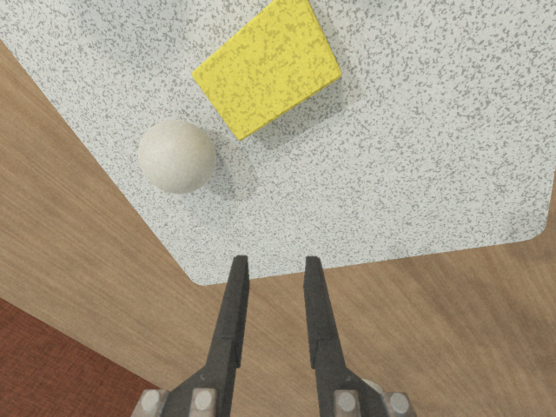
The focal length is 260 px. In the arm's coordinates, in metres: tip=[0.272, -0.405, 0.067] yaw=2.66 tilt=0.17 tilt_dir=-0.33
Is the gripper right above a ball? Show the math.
Ball: pixel (176, 156)
Spot straight below the gripper: (303, 154)
Offset right in the picture ~ -0.097 m
Offset up in the picture ~ 0.015 m
Picture right, in the arm's axes = (cos(yaw), sin(yaw)) = (cos(2.66), sin(2.66)) = (-0.886, 0.463)
Picture up, in the arm's axes = (-sin(yaw), cos(yaw)) = (-0.463, -0.886)
Move = offset right * picture right + offset up * picture up = -0.097 * (-0.886, 0.463) + 0.015 * (-0.463, -0.886) = (0.079, -0.058) m
Target = tip + move = (0.272, -0.405) + (0.079, -0.058) = (0.351, -0.463) m
Length of the move = sqrt(0.079**2 + (-0.058)**2) = 0.098 m
Lined up (within 0.02 m)? 0.098 >= 0.02, so no
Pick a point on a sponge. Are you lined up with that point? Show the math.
Sponge: pixel (268, 67)
Spot straight below the gripper: (303, 154)
Offset right in the picture ~ -0.027 m
Offset up in the picture ~ 0.077 m
Picture right, in the arm's axes = (cos(yaw), sin(yaw)) = (cos(2.66), sin(2.66)) = (-0.886, 0.463)
Picture up, in the arm's axes = (-sin(yaw), cos(yaw)) = (-0.463, -0.886)
Move = offset right * picture right + offset up * picture up = -0.027 * (-0.886, 0.463) + 0.077 * (-0.463, -0.886) = (-0.012, -0.081) m
Target = tip + move = (0.272, -0.405) + (-0.012, -0.081) = (0.260, -0.486) m
Length of the move = sqrt((-0.012)**2 + (-0.081)**2) = 0.082 m
Lined up (within 0.02 m)? 0.082 >= 0.02, so no
